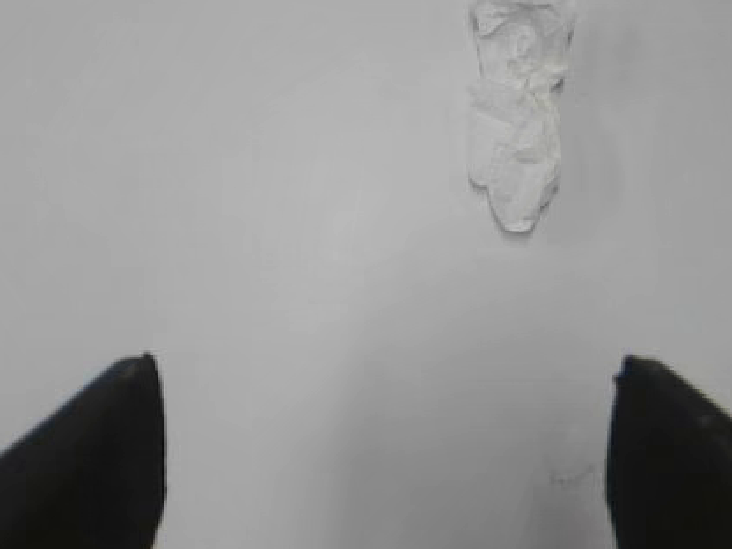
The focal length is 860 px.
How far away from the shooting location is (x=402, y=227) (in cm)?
35.8

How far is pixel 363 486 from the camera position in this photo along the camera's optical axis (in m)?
0.351

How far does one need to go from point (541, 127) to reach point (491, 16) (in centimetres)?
5.0

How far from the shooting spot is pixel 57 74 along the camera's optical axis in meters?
0.371

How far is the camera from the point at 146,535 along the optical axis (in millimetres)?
117

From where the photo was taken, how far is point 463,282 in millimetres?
355

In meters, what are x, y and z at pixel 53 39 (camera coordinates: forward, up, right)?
(0.372, 0.103, -0.137)

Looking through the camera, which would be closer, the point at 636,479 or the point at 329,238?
the point at 636,479

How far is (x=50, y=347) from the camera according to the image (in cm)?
36.2

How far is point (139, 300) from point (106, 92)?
9.1 cm

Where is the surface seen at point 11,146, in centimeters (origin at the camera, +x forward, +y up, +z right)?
(37.0, 5.5, -15.2)

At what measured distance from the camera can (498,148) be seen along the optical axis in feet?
1.120

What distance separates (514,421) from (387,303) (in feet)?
0.222

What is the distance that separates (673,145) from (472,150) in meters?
0.084

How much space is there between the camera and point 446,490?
0.349 metres

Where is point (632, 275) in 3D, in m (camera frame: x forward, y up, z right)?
(0.351, 0.000, 0.107)

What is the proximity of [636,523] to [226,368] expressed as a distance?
10.34 inches

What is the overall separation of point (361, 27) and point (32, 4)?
0.479 ft

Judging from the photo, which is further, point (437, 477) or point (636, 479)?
point (437, 477)

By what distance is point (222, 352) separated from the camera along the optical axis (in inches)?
14.10

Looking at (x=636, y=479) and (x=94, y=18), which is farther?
(x=94, y=18)
